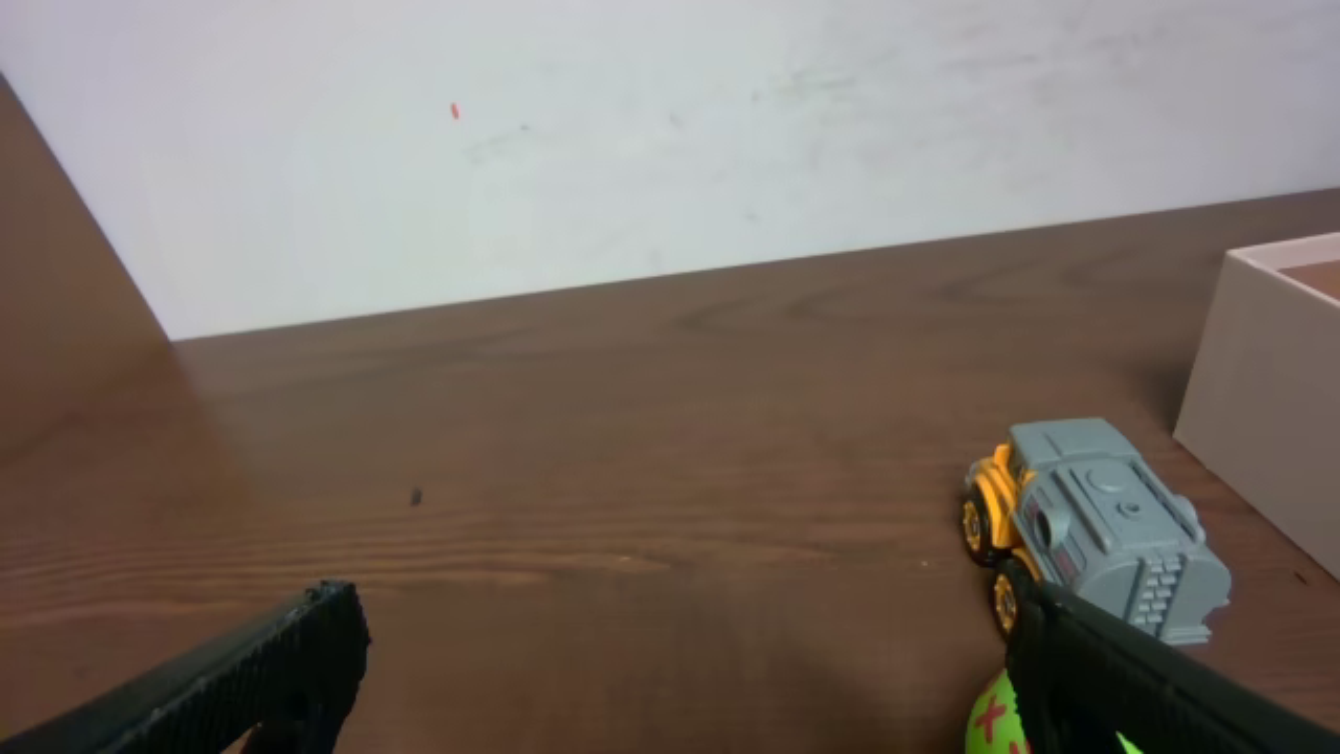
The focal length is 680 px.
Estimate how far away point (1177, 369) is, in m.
0.39
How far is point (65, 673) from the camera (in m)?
0.32
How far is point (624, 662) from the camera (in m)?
0.28
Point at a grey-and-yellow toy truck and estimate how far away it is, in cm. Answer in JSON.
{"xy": [1077, 522], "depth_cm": 22.6}
